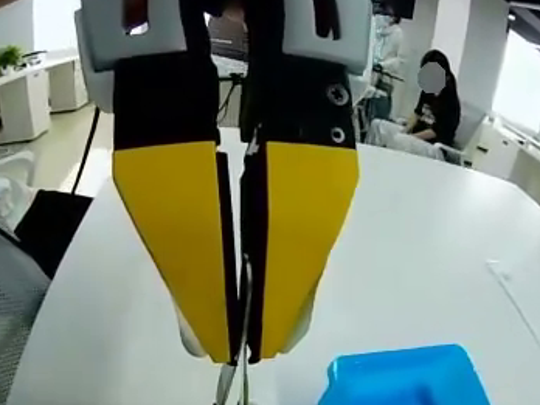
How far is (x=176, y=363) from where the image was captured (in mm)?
217

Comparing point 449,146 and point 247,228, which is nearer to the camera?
point 247,228

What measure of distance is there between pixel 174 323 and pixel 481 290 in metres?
0.380

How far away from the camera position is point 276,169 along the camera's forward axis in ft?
0.215

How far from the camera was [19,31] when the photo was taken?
309.2cm

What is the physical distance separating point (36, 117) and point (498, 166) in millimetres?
4537

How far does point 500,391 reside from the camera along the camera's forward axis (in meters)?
0.226

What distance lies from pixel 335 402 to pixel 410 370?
7.5cm

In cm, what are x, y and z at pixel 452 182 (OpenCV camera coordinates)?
(43.6, -6.7, 70.4)

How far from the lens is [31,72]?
2.418 m

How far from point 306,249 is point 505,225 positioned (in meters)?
0.702

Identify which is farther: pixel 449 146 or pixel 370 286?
pixel 449 146

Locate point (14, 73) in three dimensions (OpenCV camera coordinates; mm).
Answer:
(-2565, -1546, 2500)

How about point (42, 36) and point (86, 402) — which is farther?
point (42, 36)

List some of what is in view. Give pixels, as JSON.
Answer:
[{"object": "tweezers", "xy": [231, 394]}]

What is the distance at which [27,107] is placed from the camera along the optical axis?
2.482 meters

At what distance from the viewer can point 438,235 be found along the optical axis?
1.519 feet

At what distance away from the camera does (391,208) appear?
19.89 inches
